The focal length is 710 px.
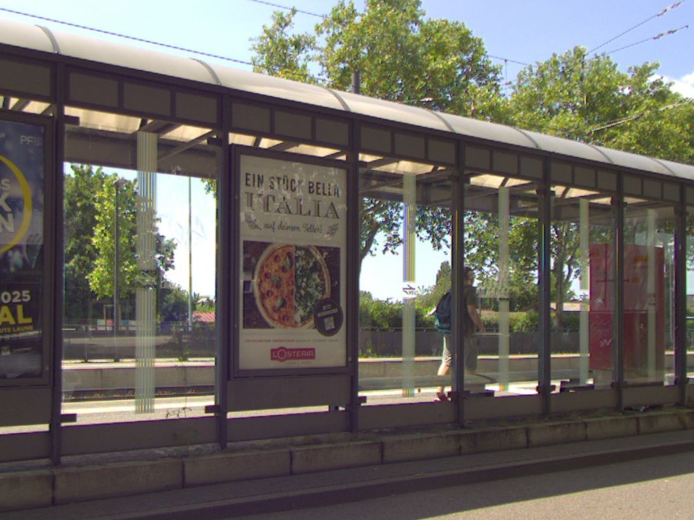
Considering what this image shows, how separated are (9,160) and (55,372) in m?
1.49

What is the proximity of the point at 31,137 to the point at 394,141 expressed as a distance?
356 centimetres

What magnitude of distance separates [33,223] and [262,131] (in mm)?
2138

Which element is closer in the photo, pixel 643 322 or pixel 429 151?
pixel 429 151

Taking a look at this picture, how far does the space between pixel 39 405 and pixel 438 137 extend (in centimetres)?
464

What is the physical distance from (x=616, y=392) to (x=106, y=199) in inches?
1197

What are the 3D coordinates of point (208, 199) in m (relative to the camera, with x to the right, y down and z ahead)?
(-1.12, -0.47, 5.66)

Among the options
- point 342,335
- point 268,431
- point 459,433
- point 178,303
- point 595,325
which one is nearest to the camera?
point 268,431

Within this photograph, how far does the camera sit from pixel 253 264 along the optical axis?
5.97 metres

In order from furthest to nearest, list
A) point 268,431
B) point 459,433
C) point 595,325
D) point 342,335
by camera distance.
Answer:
point 595,325 > point 459,433 > point 342,335 > point 268,431

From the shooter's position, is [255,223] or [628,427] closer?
[255,223]

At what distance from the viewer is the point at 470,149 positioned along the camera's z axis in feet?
25.4

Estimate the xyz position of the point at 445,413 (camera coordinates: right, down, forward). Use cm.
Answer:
(96, 148, 734)

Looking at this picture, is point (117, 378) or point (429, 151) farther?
point (117, 378)

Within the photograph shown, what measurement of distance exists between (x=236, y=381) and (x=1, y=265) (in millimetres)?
2090

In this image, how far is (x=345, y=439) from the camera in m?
6.29

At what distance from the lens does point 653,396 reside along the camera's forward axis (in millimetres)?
9812

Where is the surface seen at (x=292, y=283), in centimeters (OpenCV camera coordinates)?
(-48, 19, 619)

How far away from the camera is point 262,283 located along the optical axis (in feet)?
19.7

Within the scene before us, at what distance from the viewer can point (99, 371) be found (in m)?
14.4

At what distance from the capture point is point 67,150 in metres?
6.67

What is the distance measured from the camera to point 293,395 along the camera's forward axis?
20.1 ft

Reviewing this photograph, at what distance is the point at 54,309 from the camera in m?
4.62
